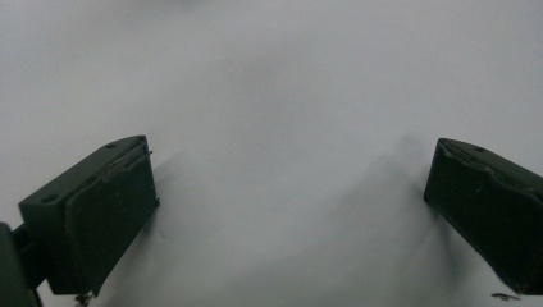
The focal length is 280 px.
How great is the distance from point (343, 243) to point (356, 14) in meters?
0.105

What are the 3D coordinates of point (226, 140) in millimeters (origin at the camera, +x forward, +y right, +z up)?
(105, -17, 5)

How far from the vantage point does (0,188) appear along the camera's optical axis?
9.6 centimetres

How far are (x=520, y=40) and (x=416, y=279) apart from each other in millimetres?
121

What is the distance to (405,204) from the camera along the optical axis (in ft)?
0.320

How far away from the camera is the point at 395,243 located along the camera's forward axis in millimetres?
92

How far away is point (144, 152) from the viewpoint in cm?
8.1

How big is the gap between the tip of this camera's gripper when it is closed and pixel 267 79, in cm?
4.0

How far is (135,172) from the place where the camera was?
0.246 feet

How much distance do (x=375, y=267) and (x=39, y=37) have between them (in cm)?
16.6

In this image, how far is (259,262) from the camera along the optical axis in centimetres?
8.9

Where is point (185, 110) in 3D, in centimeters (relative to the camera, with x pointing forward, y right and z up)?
(10.9, -3.4, 1.7)

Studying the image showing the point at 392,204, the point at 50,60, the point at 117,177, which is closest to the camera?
the point at 117,177

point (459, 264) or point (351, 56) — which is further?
point (351, 56)

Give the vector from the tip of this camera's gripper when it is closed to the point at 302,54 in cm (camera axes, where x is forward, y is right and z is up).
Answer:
(0.8, 0.4, 5.1)

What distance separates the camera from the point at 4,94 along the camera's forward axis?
11.1cm

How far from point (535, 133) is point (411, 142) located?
5.0cm

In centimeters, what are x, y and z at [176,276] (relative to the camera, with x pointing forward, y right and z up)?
(8.7, -3.0, -3.9)

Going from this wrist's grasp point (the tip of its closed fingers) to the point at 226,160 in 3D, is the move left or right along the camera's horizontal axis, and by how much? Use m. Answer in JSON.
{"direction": "left", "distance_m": 0.026}

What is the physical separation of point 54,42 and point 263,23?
0.093m

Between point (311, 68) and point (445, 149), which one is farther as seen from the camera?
point (311, 68)

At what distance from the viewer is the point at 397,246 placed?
0.302 feet

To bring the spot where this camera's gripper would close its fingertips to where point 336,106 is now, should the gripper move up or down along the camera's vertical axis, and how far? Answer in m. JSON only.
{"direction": "up", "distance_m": 0.026}

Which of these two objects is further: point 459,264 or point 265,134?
point 265,134

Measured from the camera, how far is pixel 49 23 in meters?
0.126

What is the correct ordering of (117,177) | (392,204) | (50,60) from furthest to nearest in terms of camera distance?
(50,60) → (392,204) → (117,177)

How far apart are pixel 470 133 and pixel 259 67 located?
0.089 meters
